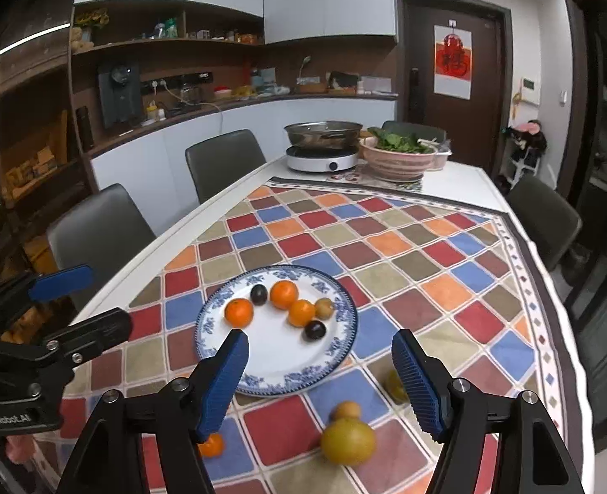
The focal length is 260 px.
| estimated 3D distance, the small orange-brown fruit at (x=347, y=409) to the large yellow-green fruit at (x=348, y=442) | 4 centimetres. |
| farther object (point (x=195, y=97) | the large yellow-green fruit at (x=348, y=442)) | Point (x=195, y=97). |
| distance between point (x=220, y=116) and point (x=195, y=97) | 35 centimetres. |
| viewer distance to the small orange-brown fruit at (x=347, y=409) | 21 centimetres. |
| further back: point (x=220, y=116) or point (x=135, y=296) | Point (x=220, y=116). |
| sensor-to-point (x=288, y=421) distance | 22 centimetres. |
